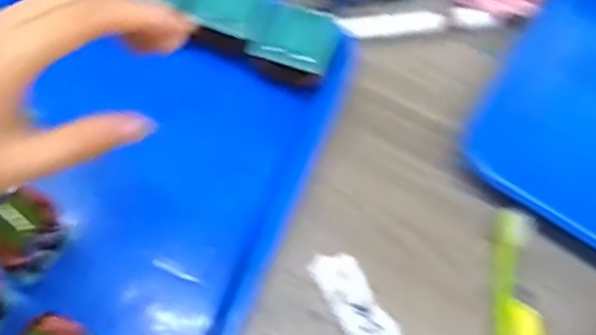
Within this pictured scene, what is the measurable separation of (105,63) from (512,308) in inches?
12.01

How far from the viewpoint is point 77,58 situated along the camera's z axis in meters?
0.417

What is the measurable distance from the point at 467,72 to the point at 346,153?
12.4 centimetres

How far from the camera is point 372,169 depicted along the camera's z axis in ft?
1.497

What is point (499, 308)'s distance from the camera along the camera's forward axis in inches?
17.46

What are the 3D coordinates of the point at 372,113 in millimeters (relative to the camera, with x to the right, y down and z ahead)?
(48, -36, 460)

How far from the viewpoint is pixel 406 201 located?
1.487 feet

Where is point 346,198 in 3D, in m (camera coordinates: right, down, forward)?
(0.030, 0.021, 0.455)

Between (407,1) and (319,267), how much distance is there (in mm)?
221

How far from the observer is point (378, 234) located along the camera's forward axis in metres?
0.454

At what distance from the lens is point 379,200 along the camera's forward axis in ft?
1.491

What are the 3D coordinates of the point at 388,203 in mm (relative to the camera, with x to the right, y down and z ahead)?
(57, 24, 454)

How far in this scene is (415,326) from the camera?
1.426 feet

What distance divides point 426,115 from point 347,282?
12.5 cm

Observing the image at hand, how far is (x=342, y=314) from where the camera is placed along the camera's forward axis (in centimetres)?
42.8

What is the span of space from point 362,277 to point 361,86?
0.422 ft

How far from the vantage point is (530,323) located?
1.440ft
